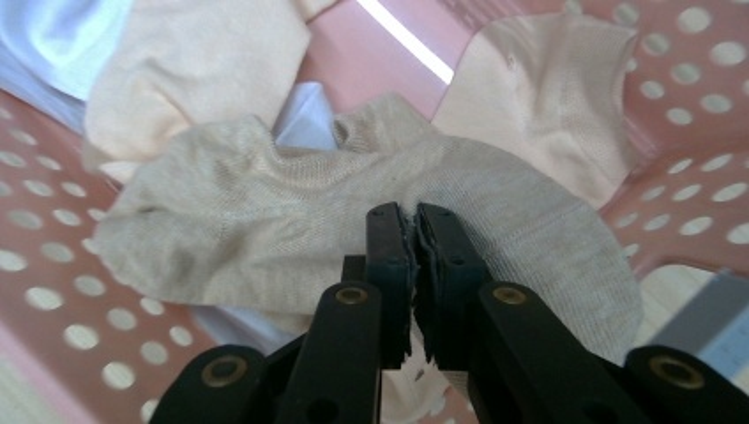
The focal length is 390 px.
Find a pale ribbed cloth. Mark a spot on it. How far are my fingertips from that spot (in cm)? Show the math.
Where the fingertips would meet: at (404, 234), depth ≈ 11.2 cm
Pale ribbed cloth: at (532, 101), depth ≈ 16.6 cm
Forward = object depth − fingertip depth = 16.6 − 11.2 = 5.4 cm
Right of the fingertips ≈ 6.0 cm
Down from the fingertips ≈ -5.4 cm
Total distance = √(forward² + right² + down²) = √(5.4² + 6.0² + (-5.4)²) = 9.7 cm
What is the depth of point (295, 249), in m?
0.135
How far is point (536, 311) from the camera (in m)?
0.066
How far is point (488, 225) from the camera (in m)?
0.107
